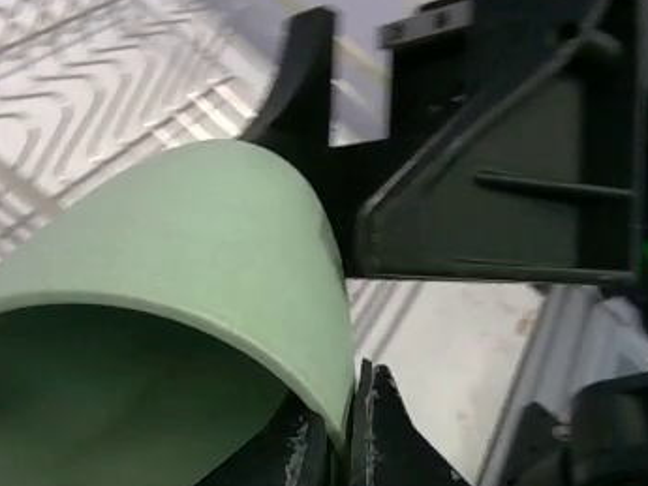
Prompt: depth of point <55, 209>
(Unit: centimetres)
Response: It's about 37.0 centimeters away.

Prompt: Distance from camera to point <427, 126> minus distance to point <246, 241>: what is it? (Unit: centimetres)
Response: by 11.8 centimeters

Prompt: How far apart are point <55, 209> and point <186, 21> in real space, point to point? (Unit: centimetres)
Response: Best guess: 38.0 centimeters.

Prompt: Work out how far point <4, 269> is from the camera's viewpoint. (Unit: centimetres)
Response: Looks like 11.9 centimeters.

Prompt: By how much does the camera's distance to point <34, 441> exceed its distance to point <277, 364>? (Unit: centimetres)
Response: 3.6 centimeters.

Prompt: Along the viewing direction, how far away is point <186, 21>? (Unit: centimetres)
Response: I'd estimate 70.1 centimeters.

Prompt: If you measured straight from point <427, 126> to point <277, 364> with a ruler, what would you get? (Unit: centimetres)
Response: Straight line: 16.0 centimeters.

